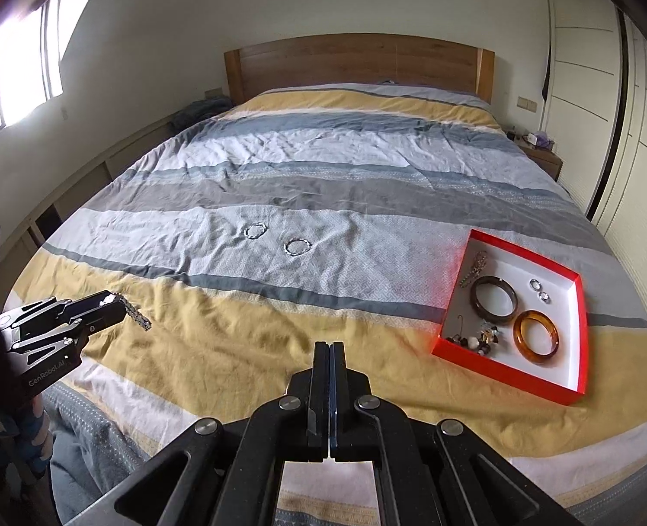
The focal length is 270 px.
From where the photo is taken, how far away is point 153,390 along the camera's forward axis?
9.49 inches

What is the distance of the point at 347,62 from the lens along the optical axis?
1402mm

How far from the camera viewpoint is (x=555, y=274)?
0.297 m

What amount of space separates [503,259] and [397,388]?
0.269 metres

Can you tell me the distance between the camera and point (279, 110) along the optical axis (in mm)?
1271

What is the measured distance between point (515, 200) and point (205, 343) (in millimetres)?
676

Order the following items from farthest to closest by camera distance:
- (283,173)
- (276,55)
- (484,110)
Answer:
1. (276,55)
2. (484,110)
3. (283,173)

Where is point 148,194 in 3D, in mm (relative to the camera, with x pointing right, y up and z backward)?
(-518, 213, -651)

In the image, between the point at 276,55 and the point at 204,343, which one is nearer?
the point at 204,343

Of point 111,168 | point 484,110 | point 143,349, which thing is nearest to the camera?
point 143,349

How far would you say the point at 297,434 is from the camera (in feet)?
0.218

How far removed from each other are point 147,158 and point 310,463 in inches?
46.98

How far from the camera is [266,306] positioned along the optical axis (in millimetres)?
328

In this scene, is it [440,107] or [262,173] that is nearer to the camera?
[262,173]

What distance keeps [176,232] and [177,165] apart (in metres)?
0.500

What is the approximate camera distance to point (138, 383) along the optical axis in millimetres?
245

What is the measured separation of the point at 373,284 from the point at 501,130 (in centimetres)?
138.2

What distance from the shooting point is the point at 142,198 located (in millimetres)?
633

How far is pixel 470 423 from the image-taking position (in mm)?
199

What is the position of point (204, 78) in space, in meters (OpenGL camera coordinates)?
(-0.970, 1.525, -1.642)

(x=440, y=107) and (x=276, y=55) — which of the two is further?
(x=276, y=55)

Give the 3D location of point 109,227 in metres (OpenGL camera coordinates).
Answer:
(-0.562, 0.104, -0.530)

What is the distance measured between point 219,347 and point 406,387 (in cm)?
21.2
